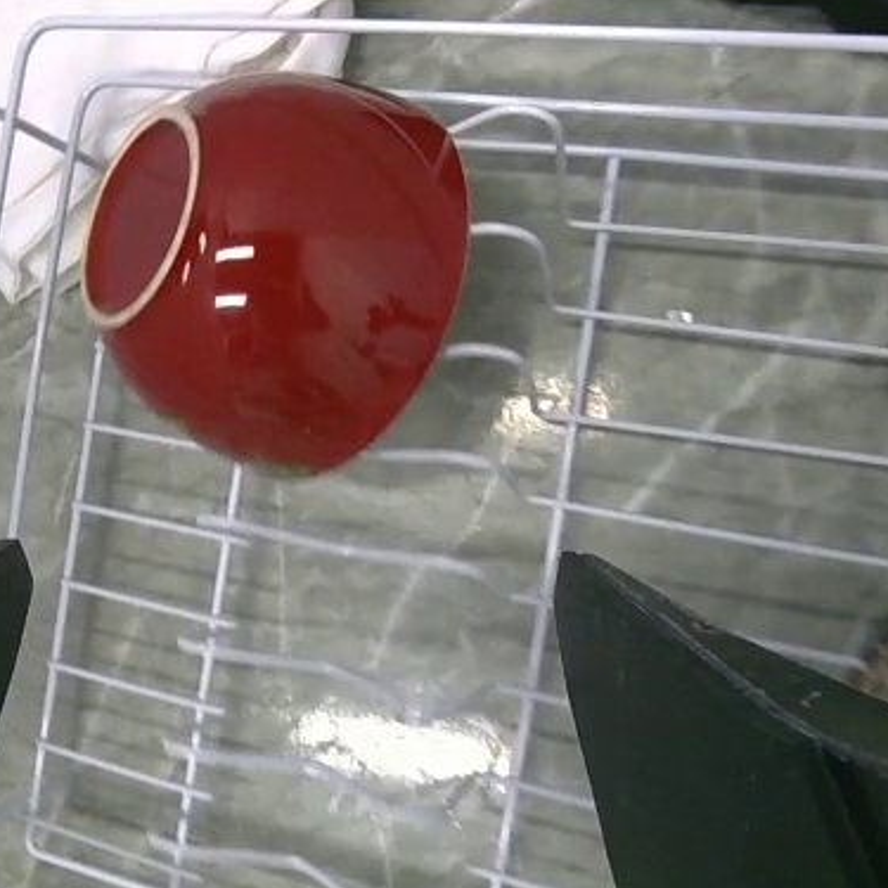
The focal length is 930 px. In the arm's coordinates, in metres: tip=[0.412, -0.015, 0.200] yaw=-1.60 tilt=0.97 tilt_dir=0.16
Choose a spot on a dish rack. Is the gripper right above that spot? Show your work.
Dish rack: pixel (332, 818)
Going straight down, the gripper lands at: (448, 541)
Offset right in the picture ≈ -0.043 m
Offset up in the picture ≈ -0.101 m
Picture right, in the arm's axes = (cos(yaw), sin(yaw)) = (cos(-1.60), sin(-1.60)) = (-0.029, -1.000)
Picture up, in the arm's axes = (-sin(yaw), cos(yaw)) = (1.000, -0.029)
Move = offset right × picture right + offset up × picture up = -0.043 × (-0.029, -1.000) + (-0.101) × (1.000, -0.029) = (-0.100, 0.046) m
Goal = tip + move = (0.412, -0.015) + (-0.100, 0.046) = (0.312, 0.031) m
Length of the move = √((-0.100)² + 0.046²) = 0.110 m
Lined up (within 0.02 m)? 0.110 ≥ 0.02, so no
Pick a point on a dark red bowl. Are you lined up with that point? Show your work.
Dark red bowl: pixel (273, 264)
Going straight down, the gripper lands at: (448, 541)
Offset right in the picture ≈ -0.025 m
Offset up in the picture ≈ 0.068 m
Picture right, in the arm's axes = (cos(yaw), sin(yaw)) = (cos(-1.60), sin(-1.60)) = (-0.029, -1.000)
Picture up, in the arm's axes = (-sin(yaw), cos(yaw)) = (1.000, -0.029)
Move = offset right × picture right + offset up × picture up = -0.025 × (-0.029, -1.000) + 0.068 × (1.000, -0.029) = (0.069, 0.023) m
Goal = tip + move = (0.412, -0.015) + (0.069, 0.023) = (0.481, 0.008) m
Length of the move = √(0.069² + 0.023²) = 0.073 m
Lined up (within 0.02 m)? 0.073 ≥ 0.02, so no
